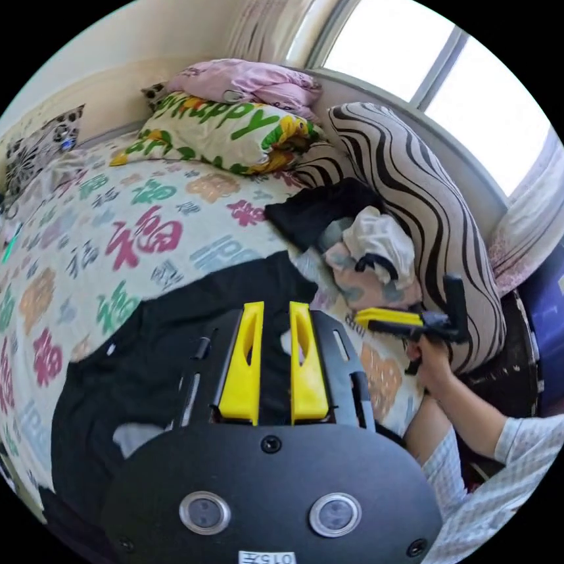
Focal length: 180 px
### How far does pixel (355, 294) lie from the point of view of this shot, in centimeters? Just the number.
49.6

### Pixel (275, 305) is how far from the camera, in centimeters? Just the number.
43.2

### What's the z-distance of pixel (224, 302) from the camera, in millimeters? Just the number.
389

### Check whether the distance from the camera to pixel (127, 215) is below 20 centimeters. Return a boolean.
False

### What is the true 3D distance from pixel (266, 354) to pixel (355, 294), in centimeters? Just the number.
30.0

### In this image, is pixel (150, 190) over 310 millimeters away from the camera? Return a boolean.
True

